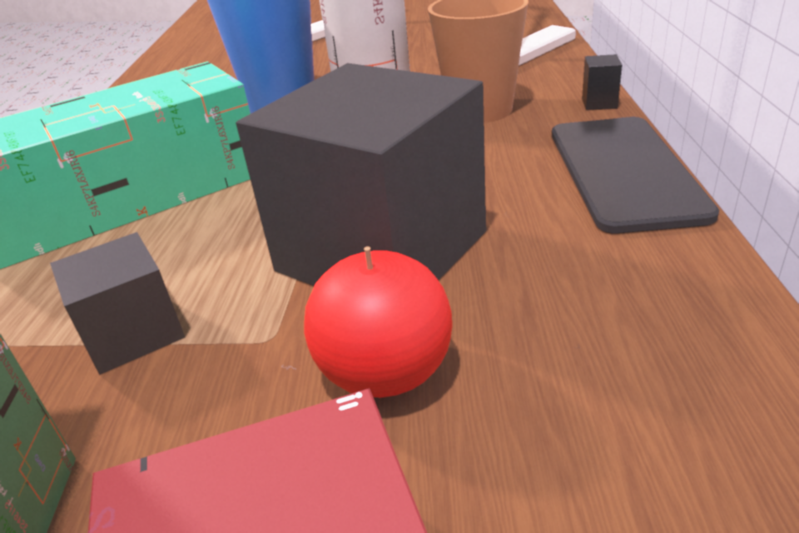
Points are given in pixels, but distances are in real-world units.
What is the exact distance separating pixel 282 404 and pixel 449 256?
0.13 metres

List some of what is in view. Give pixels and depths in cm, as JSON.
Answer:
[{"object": "block", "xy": [602, 82], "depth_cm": 52.2}]

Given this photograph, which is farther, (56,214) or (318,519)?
(56,214)

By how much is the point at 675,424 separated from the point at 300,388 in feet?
0.55

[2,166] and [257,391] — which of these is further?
[2,166]

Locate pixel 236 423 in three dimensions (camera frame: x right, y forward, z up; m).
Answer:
(-0.074, 0.294, -0.071)

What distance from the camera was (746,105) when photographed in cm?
74.4

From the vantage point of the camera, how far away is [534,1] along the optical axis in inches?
32.63

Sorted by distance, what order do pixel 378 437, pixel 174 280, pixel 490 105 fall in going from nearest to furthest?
pixel 378 437 < pixel 174 280 < pixel 490 105

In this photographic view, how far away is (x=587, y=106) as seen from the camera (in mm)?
535

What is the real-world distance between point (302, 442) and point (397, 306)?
0.08 meters

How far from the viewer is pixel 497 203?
0.43 metres

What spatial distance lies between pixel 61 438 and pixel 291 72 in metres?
0.38

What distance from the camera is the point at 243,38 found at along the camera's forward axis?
53.6 centimetres

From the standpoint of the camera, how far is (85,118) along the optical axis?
42.7 centimetres

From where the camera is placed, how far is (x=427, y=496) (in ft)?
0.83

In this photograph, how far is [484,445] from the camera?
0.27 meters

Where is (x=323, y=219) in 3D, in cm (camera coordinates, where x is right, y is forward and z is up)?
(-3.9, 33.4, 2.4)
